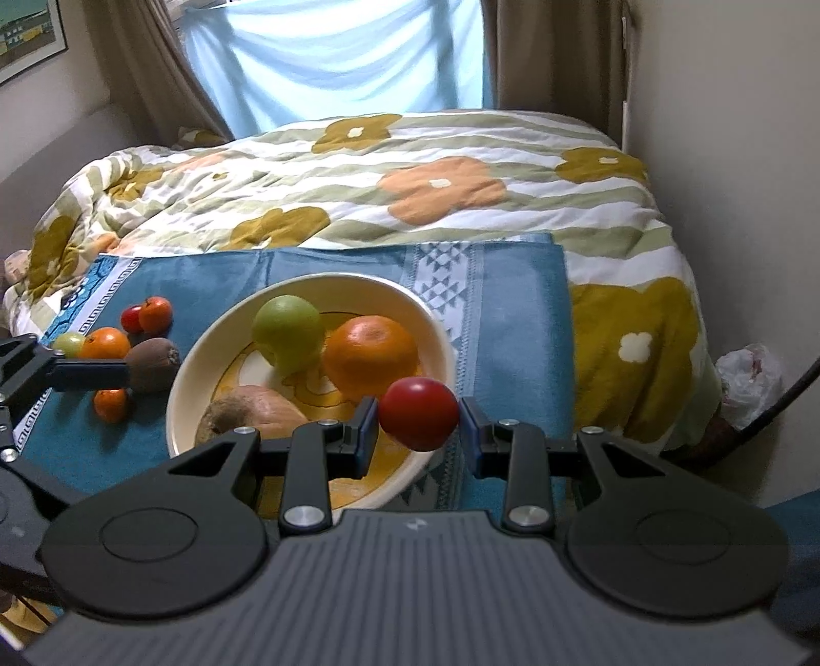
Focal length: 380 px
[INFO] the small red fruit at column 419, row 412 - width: 2.8 centimeters
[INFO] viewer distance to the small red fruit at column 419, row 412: 12.9 centimeters
